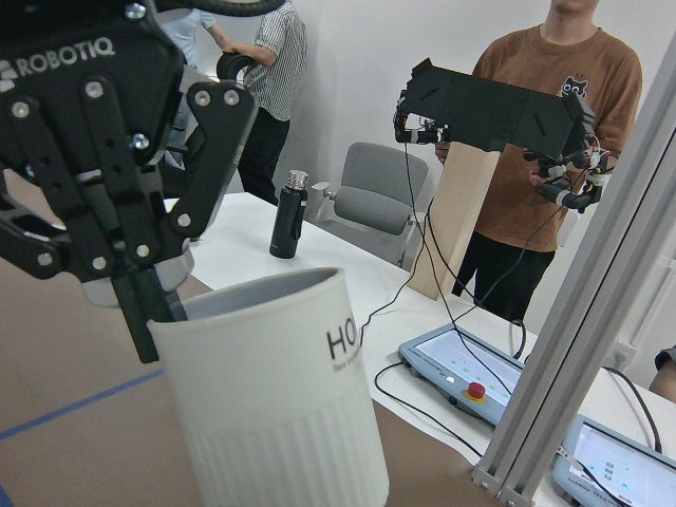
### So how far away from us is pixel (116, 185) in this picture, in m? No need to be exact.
0.18 m

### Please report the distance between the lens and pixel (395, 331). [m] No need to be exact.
1.07 m

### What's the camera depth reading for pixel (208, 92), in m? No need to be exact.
0.18 m

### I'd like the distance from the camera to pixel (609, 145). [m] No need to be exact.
1.43 m

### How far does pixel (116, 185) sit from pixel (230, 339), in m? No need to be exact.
0.07 m

